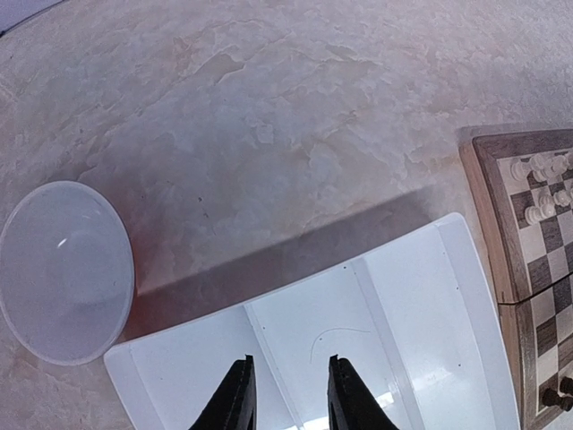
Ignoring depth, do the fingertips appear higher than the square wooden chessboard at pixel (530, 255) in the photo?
no

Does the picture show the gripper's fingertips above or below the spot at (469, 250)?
below

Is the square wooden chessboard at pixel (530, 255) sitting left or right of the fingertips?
right

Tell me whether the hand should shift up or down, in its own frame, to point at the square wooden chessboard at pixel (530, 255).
down

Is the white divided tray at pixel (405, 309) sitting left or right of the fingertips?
right

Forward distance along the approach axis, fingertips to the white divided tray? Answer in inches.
4.2 inches

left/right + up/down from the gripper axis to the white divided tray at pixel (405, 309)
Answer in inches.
3.5 inches right / 3.0 inches down

